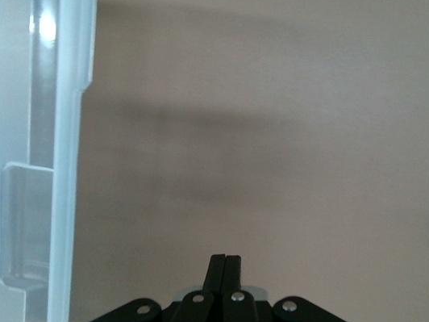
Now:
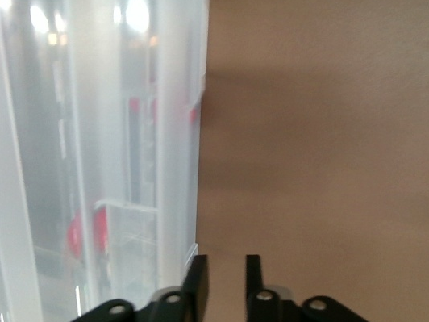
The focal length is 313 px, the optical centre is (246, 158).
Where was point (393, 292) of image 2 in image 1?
[140, 244]
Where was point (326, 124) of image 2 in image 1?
hidden
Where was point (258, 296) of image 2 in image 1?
on the gripper
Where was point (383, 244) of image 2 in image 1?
[127, 202]
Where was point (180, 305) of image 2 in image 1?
on the gripper
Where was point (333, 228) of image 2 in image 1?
[89, 190]
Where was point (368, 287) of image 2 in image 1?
[122, 241]
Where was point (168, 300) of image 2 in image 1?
on the gripper
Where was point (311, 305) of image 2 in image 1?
on the gripper
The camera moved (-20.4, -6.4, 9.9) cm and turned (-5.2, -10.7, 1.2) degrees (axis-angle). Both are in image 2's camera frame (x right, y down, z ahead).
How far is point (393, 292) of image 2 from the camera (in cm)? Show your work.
Same point in image 1: (140, 244)
Lens distortion: small
Corrected for the turn = (140, 244) rotated by (5.2, 10.7, -1.2) degrees = (205, 213)
Disparity in x = 205 - 393 = -188 px
Pixels from centre = 205 - 246 = -41 px
Depth = (focal length × move right - pixels from centre × move ahead) / disparity = (313 × (-20.4) - (-41) × 9.9) / (-188) = (-6385.2 - (-405.9)) / (-188) = -5979.3 / (-188) = 31.8 cm
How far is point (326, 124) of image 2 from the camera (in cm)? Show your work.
Same point in image 1: hidden, so can't triangulate
Depth by eye ≈ 28.6 cm
